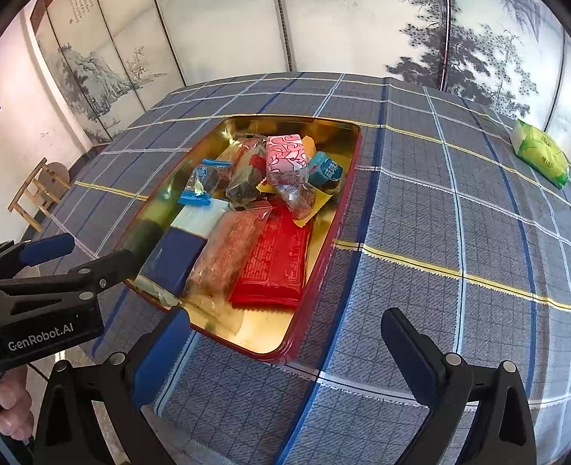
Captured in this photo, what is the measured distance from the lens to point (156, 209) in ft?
0.700

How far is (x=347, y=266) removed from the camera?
0.188 m

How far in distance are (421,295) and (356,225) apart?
87 millimetres

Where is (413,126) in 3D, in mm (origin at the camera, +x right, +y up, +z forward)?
(202, 169, 303)

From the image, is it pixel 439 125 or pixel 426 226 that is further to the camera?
pixel 439 125

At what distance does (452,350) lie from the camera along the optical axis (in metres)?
0.130

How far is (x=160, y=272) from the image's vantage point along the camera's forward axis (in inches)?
7.51

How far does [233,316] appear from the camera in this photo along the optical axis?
171 millimetres

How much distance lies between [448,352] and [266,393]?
0.466 ft

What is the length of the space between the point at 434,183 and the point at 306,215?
0.534ft

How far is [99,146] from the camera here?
4.763 feet

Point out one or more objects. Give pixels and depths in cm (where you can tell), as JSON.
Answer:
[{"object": "red packet", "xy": [276, 258], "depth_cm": 18.4}, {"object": "green packet", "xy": [542, 151]}, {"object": "pink wrapped cake", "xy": [285, 159], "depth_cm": 17.7}]

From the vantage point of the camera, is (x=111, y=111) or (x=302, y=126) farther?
(x=111, y=111)

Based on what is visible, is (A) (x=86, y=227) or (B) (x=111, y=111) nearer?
(A) (x=86, y=227)

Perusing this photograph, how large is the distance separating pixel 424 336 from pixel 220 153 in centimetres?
29.3

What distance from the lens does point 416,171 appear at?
24.4 cm

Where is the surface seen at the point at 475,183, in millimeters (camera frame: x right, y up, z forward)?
(243, 65, 222)

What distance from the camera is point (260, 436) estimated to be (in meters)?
0.117
